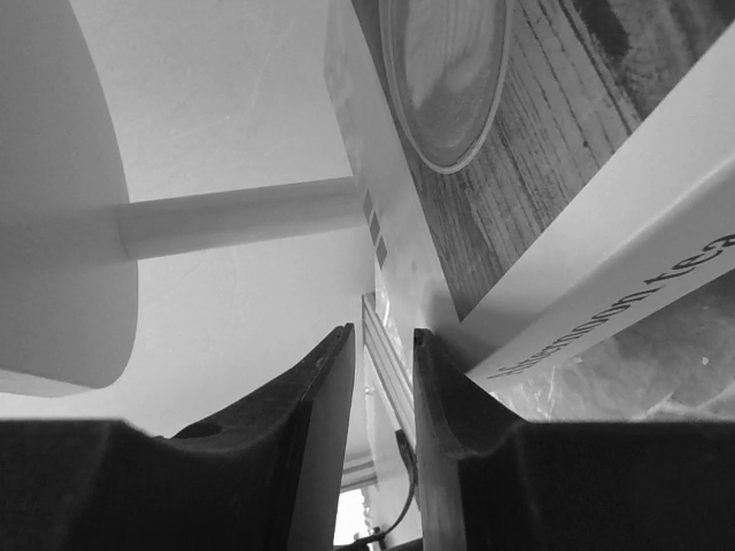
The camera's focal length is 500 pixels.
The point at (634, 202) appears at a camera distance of 6.1cm.
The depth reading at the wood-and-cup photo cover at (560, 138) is 7.3cm.
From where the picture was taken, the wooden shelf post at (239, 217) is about 26.8cm away.
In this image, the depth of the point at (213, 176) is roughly 46.7cm.
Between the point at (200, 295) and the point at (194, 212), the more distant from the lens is the point at (200, 295).
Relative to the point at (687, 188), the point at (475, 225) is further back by 5.2cm.
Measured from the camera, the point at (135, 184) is 45.5cm away.
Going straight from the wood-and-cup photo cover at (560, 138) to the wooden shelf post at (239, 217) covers 21.8cm.
